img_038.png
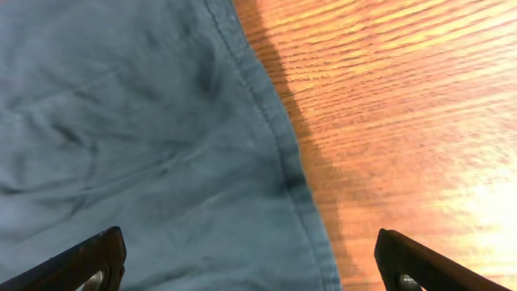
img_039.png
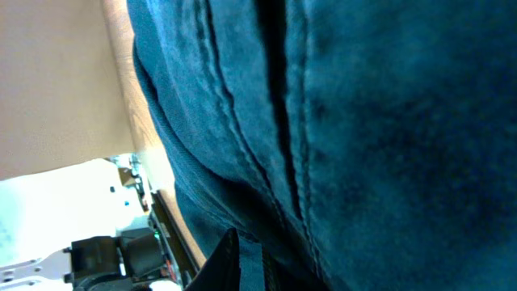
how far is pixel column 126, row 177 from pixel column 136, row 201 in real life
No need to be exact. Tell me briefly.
Estimated: 0.46 m.

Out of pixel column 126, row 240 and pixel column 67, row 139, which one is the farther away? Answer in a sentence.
My answer is pixel column 67, row 139.

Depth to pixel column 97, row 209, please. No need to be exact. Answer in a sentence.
The depth is 2.25 m.

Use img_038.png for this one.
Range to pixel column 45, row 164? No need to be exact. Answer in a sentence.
I'd say 0.20 m.

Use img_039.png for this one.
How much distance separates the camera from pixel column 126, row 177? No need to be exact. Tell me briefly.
Around 2.05 m.

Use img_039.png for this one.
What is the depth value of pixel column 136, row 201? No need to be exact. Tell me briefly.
2.42 m or so.

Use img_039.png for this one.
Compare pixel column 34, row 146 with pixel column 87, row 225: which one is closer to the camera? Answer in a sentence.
Pixel column 34, row 146 is closest.

